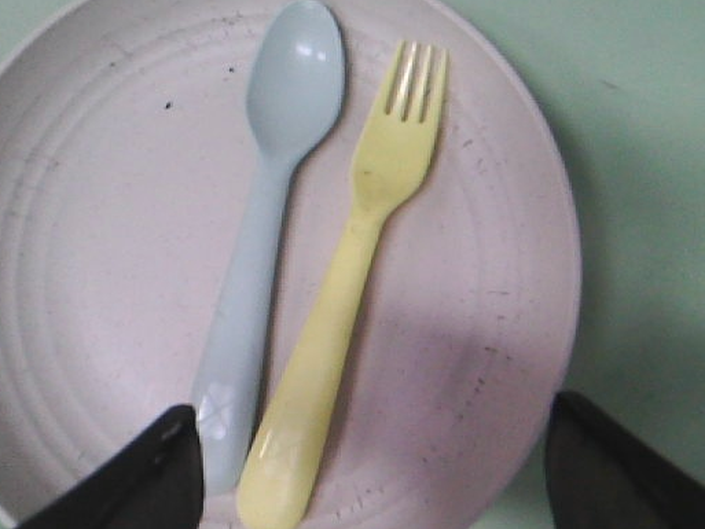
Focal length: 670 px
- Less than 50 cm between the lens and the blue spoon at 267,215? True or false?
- True
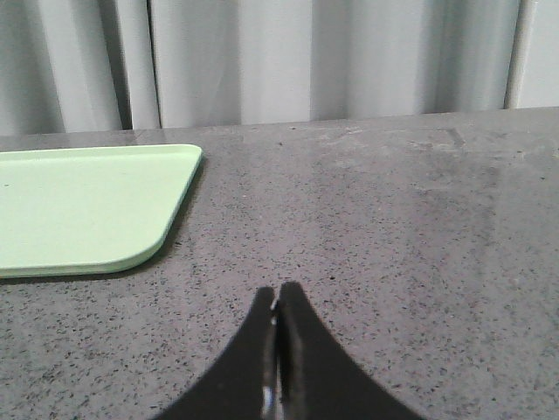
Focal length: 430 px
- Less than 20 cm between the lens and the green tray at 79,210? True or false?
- False
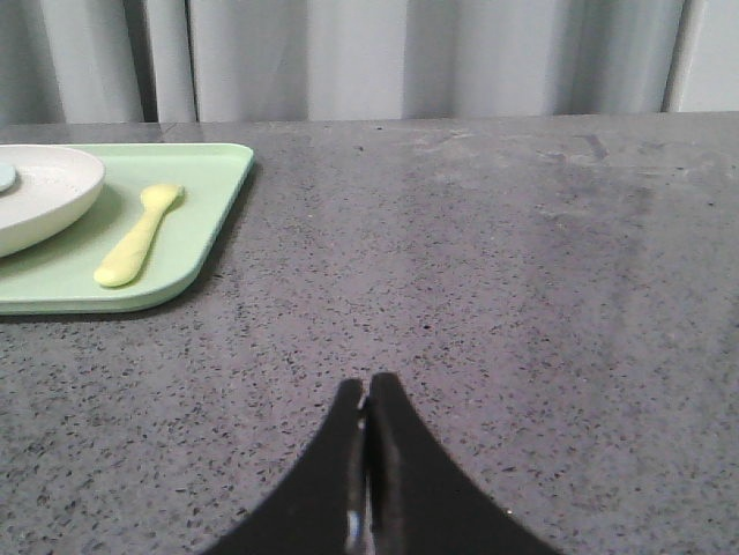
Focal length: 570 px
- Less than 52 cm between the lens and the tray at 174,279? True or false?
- True
